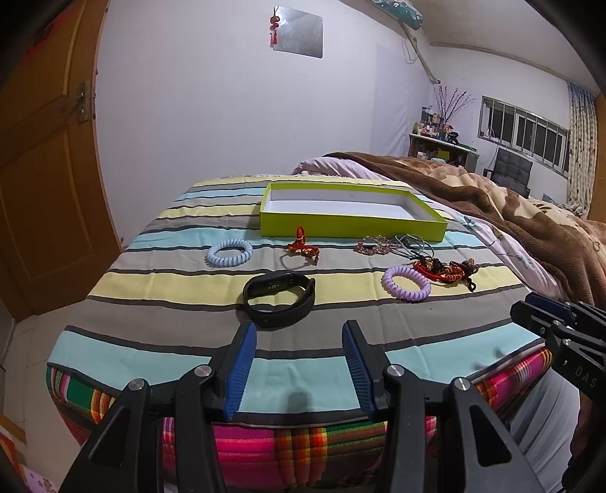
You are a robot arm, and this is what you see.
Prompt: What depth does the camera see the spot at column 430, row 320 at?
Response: Somewhere near 0.187 m.

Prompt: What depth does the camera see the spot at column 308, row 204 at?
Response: Somewhere near 0.405 m.

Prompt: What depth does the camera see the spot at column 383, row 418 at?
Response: Somewhere near 0.063 m.

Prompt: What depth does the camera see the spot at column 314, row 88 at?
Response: Somewhere near 1.294 m.

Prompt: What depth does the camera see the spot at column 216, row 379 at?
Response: Somewhere near 0.073 m.

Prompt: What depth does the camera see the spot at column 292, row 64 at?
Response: Somewhere near 1.110 m.

